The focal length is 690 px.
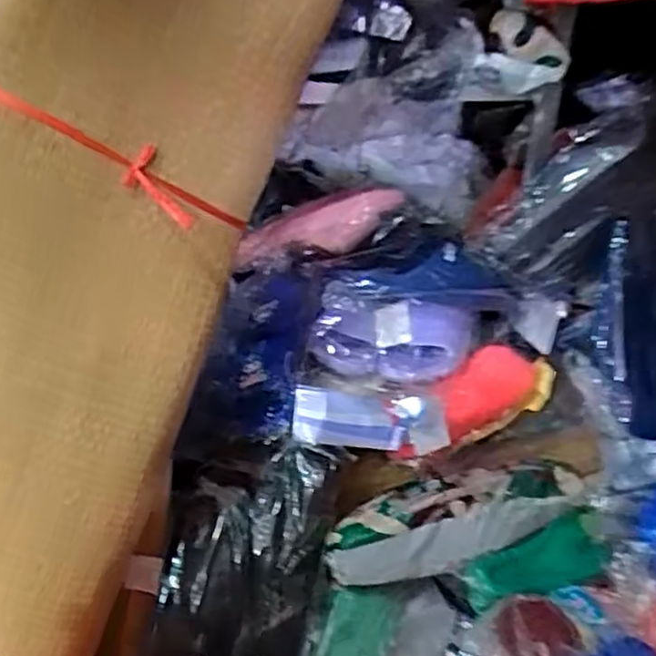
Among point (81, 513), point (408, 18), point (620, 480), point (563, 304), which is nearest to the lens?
point (81, 513)

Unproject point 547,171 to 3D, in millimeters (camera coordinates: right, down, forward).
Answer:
(276, -195, 925)

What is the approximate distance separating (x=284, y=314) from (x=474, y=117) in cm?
69.4

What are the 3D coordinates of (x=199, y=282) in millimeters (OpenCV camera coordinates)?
(-129, -44, 686)

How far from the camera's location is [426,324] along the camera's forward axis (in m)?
0.911

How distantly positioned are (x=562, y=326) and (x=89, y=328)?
2.438ft

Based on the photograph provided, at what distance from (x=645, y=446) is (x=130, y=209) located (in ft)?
2.361

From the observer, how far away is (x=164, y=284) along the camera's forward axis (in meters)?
0.660

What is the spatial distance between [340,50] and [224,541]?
1.904ft

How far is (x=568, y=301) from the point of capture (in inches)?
41.49

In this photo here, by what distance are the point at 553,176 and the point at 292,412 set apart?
1.471 feet

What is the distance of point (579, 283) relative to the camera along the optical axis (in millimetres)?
1054

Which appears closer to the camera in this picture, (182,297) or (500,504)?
(182,297)

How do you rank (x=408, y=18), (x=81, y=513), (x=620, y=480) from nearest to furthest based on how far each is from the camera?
1. (x=81, y=513)
2. (x=408, y=18)
3. (x=620, y=480)

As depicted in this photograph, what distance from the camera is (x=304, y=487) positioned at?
32.05 inches

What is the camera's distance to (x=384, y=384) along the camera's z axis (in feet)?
2.879

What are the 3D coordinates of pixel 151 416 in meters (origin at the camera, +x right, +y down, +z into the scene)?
(-0.171, 0.086, 0.647)

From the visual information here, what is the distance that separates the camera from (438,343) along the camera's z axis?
0.906m

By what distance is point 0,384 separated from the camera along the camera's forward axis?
0.605 metres

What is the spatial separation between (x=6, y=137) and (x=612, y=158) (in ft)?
2.228

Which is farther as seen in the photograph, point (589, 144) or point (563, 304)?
point (563, 304)

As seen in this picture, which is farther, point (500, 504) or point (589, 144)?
point (589, 144)

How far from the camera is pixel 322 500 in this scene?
82.4cm
